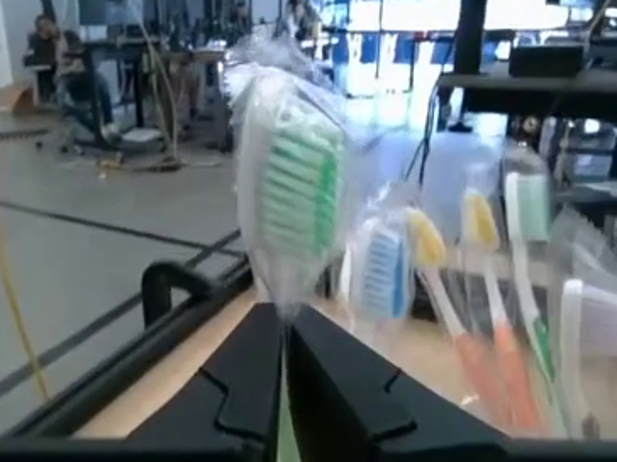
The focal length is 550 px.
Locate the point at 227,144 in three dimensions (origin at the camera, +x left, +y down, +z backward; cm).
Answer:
(70.0, -73.7, -463.3)

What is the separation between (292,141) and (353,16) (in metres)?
4.645

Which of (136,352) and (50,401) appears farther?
(136,352)

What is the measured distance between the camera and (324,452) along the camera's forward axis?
0.079 m

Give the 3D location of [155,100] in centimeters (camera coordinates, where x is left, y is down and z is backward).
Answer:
(134.0, -113.5, -462.1)

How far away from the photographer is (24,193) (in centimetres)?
352.5

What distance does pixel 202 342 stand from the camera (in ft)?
1.449

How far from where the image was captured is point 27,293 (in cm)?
225.2

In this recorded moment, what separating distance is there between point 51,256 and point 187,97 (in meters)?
2.410

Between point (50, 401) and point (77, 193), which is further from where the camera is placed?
point (77, 193)

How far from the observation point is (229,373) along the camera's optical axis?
0.240 feet

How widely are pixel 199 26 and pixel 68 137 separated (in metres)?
1.509

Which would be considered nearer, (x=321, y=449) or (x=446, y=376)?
(x=321, y=449)

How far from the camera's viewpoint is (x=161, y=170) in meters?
4.113

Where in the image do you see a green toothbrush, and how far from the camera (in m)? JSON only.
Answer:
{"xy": [295, 185], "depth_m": 0.097}

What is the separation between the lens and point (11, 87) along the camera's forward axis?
5.235 metres

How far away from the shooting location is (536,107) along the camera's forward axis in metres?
0.966

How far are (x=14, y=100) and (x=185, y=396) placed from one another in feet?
20.175
